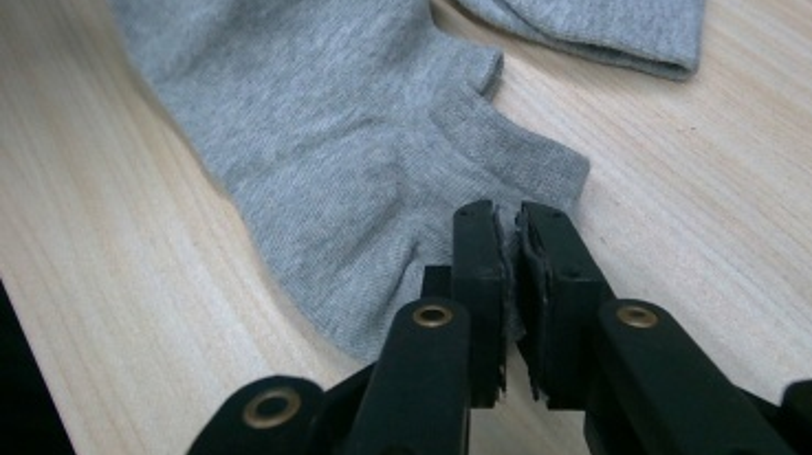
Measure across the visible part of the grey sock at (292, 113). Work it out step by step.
Actual size ≈ 7.0 cm
Endpoints: (213, 174), (428, 10)
Size in pixels = √((428 - 213)² + (174 - 10)²) = 270 px
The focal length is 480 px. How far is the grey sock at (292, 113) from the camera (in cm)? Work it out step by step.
Depth = focal length · actual size / size in pixels = 480 · 7.0 / 270 = 12.4 cm
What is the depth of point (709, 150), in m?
0.124
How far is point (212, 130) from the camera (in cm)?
11.9
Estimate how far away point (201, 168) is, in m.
0.129
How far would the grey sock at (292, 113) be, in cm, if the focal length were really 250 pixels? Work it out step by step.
Depth = focal length · actual size / size in pixels = 250 · 7.0 / 270 = 6.5 cm
